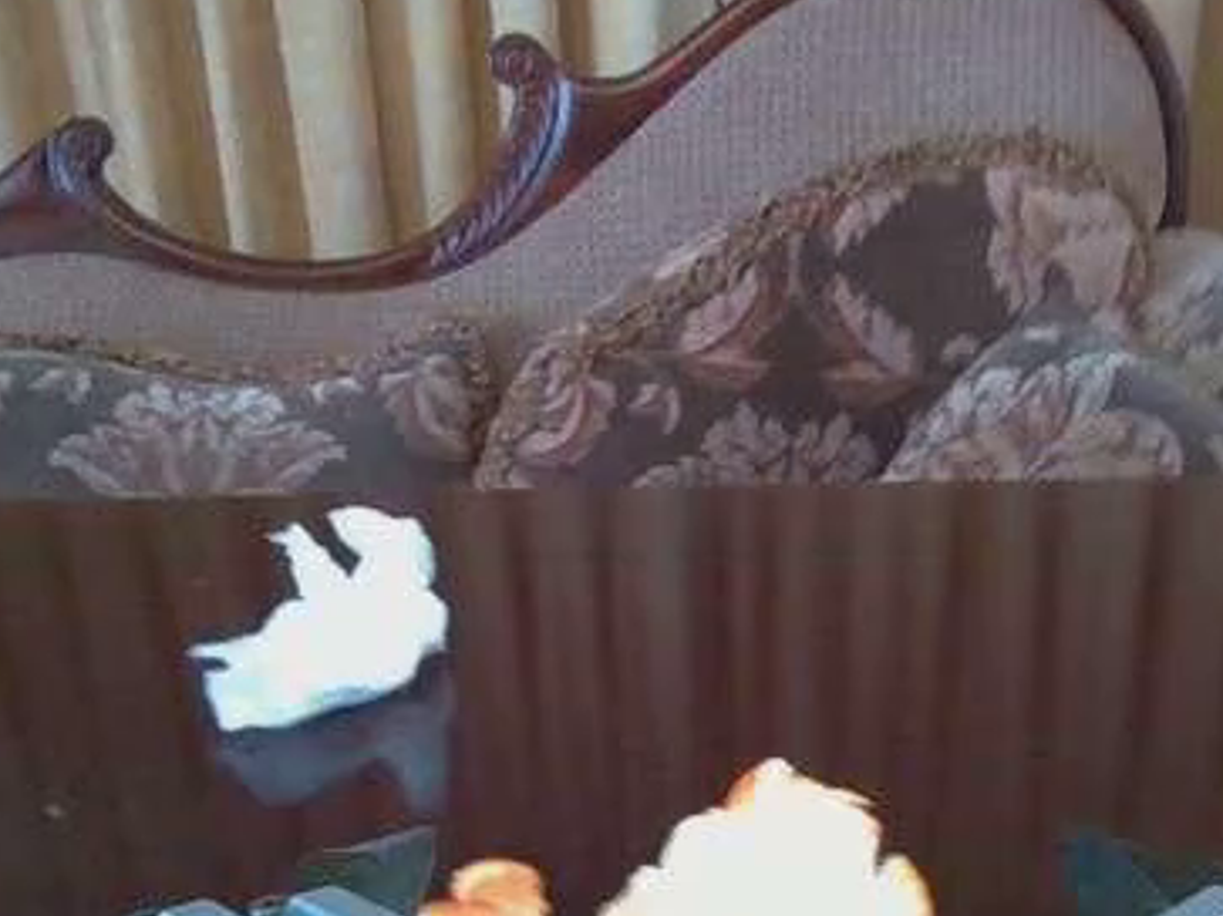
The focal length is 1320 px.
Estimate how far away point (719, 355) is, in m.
1.414
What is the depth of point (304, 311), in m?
1.662
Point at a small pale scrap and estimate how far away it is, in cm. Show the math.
Pixel: (338, 644)
Edge pixels: (192, 659), (432, 579)
Span in the image = √((432 - 192)² + (659 - 579)²) = 253 px
Real span ≈ 7.2 cm
Depth = focal length × real span / span in the image = 1320 × 7.2 / 253 = 37.6 cm
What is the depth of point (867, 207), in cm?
137.5
